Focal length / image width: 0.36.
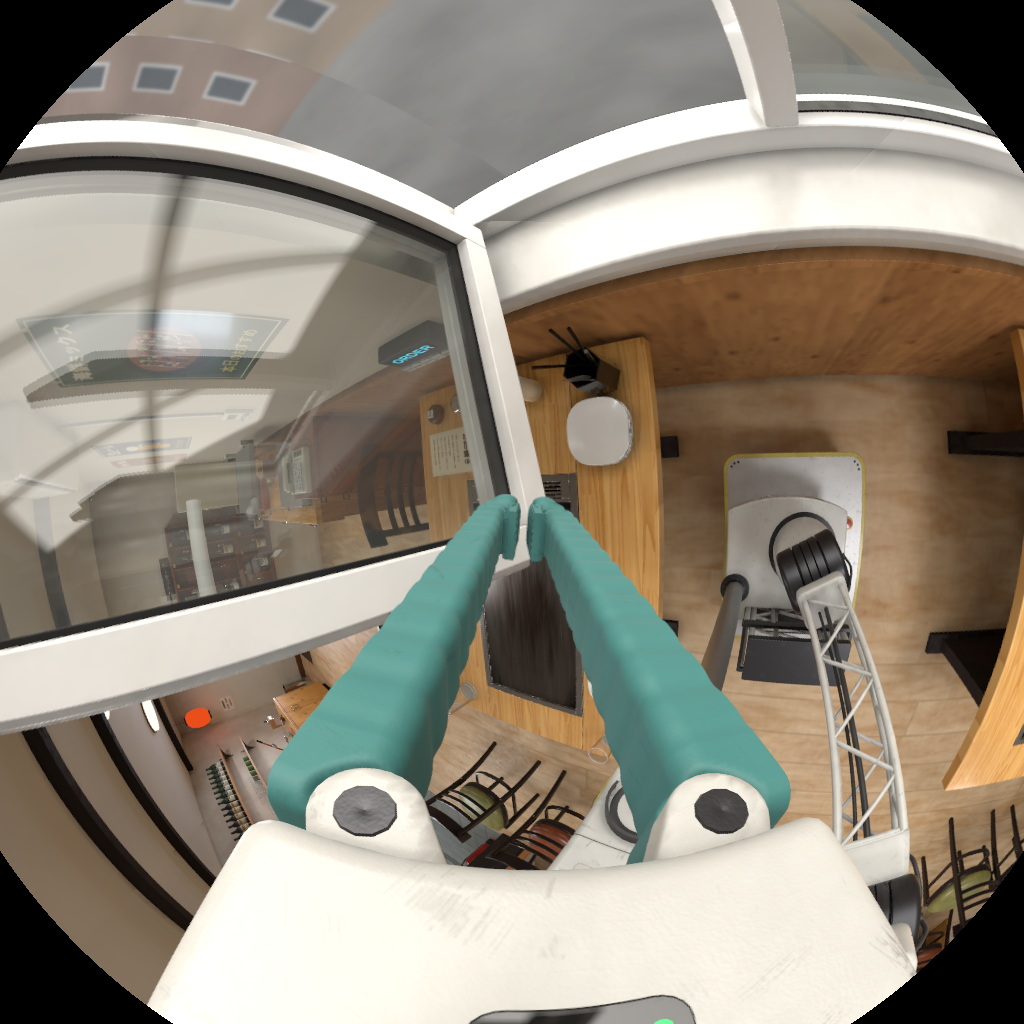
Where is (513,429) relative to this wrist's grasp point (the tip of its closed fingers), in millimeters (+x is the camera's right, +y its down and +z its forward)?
(-8, -113, 146)

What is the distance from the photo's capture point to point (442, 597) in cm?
12.2

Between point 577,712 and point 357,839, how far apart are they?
3.924 ft

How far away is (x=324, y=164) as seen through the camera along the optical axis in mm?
256

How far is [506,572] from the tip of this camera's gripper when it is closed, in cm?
19.1

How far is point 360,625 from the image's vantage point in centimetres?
31.0

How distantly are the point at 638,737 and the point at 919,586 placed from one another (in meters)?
1.784

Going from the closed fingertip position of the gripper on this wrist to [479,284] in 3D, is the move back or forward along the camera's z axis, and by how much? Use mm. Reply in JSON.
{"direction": "forward", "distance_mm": 146}

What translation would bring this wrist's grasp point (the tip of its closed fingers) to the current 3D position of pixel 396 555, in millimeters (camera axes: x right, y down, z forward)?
(-111, 27, 11)

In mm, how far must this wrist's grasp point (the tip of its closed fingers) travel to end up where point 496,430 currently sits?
191

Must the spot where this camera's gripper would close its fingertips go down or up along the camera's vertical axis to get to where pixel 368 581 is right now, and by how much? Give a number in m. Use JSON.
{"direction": "down", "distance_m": 0.042}

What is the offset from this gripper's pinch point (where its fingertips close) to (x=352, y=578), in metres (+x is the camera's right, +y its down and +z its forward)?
(-0.129, 0.038, -0.045)

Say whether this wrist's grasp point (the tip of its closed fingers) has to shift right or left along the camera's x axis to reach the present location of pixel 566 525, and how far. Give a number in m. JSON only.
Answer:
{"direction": "right", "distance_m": 0.026}

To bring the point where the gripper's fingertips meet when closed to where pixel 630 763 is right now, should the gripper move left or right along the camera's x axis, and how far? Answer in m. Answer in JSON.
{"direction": "right", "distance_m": 0.020}

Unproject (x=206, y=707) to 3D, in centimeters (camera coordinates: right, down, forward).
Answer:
(-459.0, 293.7, 365.8)

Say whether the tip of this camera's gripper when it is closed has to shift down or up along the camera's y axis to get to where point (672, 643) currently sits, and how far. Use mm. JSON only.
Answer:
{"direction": "down", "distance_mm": 28}

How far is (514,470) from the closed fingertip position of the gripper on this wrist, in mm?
157

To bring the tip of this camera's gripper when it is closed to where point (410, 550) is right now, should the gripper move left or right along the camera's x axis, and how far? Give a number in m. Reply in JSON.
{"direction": "left", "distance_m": 0.101}

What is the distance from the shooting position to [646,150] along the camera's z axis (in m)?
0.303

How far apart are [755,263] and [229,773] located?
5489mm
